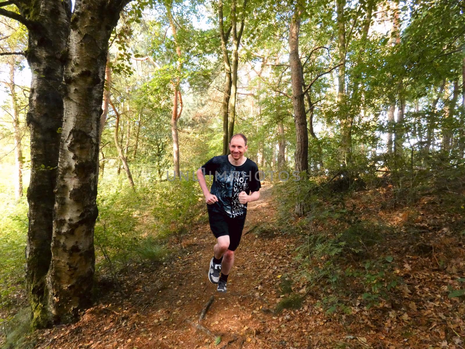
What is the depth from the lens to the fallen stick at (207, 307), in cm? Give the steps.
Opposite edges: (213, 295), (198, 322)
Actual size parallel to the image plane ≈ 44.2 cm
Apparent size = √((213 - 198)² + (322 - 295)²) = 31 px
Focal length ≈ 220 px
Depth = focal length × actual size / apparent size = 220 × 44.2 / 31 = 313.7 cm
